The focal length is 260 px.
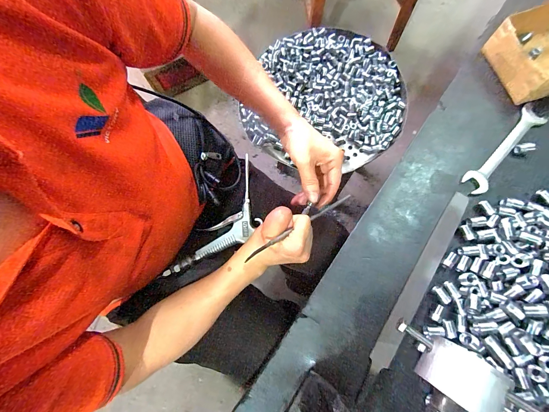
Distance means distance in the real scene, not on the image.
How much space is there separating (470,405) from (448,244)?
0.23m

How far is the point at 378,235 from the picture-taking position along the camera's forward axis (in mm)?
359

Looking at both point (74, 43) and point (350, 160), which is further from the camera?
point (350, 160)

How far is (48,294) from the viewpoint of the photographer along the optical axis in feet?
0.67

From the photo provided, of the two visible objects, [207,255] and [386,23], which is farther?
[386,23]

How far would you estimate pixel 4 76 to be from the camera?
0.16 meters

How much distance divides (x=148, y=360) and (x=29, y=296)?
0.19 meters

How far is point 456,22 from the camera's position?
3.825 ft

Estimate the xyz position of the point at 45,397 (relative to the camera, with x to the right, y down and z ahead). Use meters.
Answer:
(-0.205, 0.171, 0.235)

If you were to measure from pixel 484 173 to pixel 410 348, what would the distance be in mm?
258

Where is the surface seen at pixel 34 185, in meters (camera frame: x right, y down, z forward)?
(-0.160, -0.014, 0.175)

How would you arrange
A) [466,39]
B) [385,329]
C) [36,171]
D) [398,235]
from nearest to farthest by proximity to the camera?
[36,171]
[385,329]
[398,235]
[466,39]

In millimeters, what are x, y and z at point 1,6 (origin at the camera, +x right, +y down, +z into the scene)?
(-148, -108, 143)

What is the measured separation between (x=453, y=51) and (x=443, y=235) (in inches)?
46.71

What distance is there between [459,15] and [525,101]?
3.724ft

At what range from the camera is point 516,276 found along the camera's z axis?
31.7 cm

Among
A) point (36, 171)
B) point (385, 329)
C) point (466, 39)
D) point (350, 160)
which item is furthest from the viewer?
point (466, 39)

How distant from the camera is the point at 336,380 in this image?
12.03 inches

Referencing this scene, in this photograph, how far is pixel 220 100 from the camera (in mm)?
1091

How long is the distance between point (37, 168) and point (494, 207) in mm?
488

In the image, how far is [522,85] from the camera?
37.5cm

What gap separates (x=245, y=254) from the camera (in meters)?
0.36

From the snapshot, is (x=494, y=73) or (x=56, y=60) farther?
(x=494, y=73)
